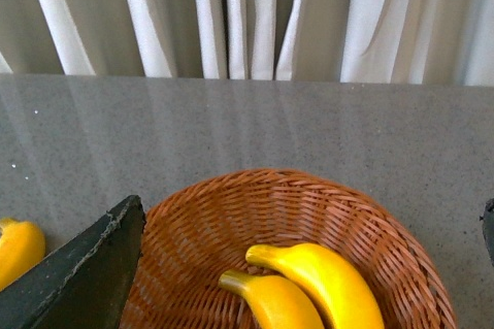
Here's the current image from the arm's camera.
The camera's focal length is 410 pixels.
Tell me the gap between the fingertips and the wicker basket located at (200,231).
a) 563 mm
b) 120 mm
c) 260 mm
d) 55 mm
c

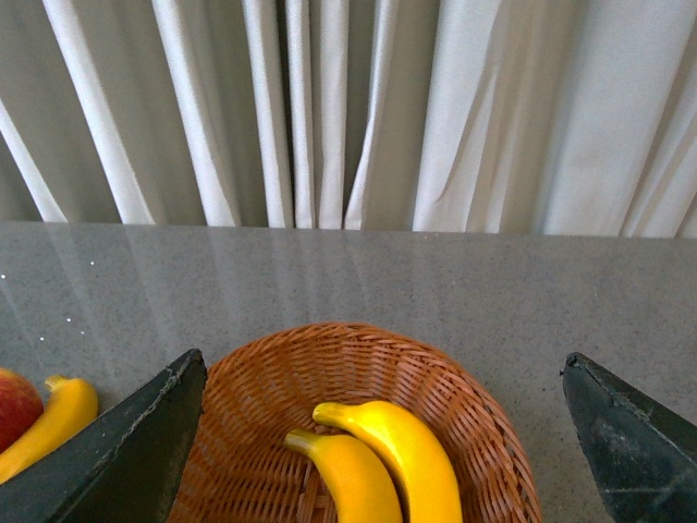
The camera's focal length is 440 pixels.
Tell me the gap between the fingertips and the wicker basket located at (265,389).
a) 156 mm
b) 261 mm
b

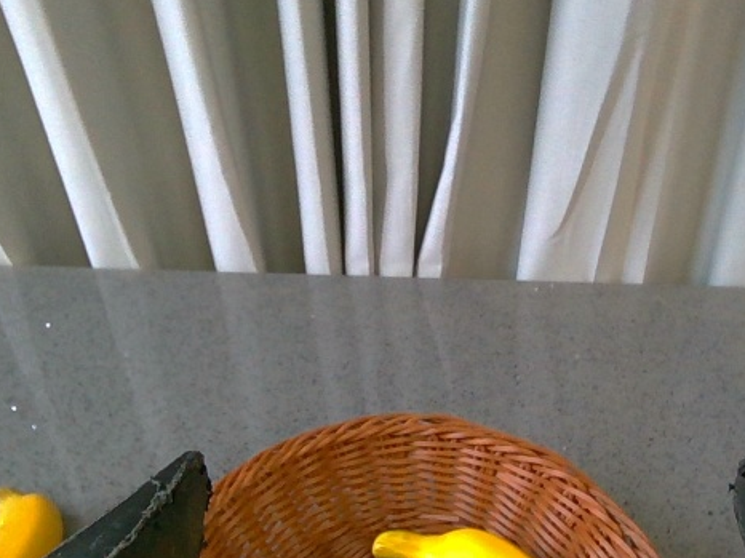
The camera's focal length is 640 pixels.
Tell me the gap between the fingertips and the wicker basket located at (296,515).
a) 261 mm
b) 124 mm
a

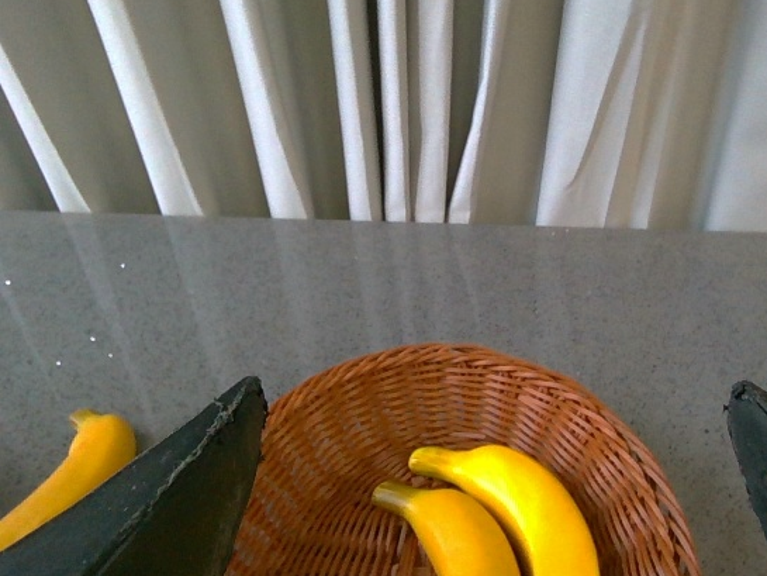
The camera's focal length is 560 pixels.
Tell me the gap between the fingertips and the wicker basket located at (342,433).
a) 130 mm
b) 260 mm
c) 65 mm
b

